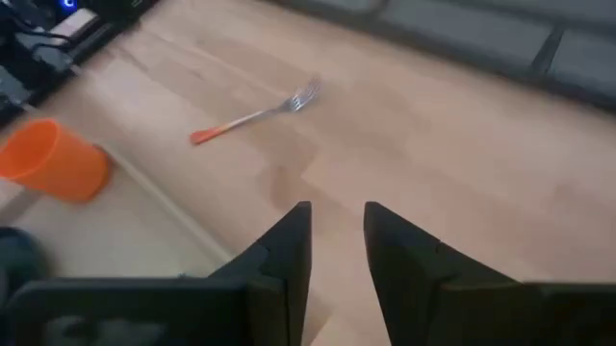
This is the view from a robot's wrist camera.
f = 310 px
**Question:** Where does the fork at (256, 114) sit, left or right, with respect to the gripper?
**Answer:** Should be left.

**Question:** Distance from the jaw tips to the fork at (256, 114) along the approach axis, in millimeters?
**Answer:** About 349 millimeters.

